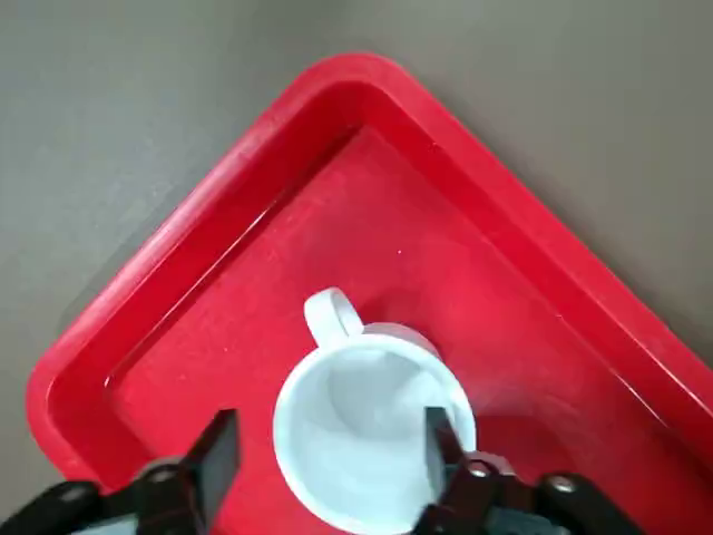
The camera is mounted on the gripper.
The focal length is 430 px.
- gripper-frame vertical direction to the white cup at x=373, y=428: down
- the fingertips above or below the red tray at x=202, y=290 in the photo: below
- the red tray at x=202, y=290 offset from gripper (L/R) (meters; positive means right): -0.079
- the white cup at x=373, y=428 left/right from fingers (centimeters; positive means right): 1.6
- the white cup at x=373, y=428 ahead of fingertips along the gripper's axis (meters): 0.042
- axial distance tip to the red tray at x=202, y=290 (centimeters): 8.8
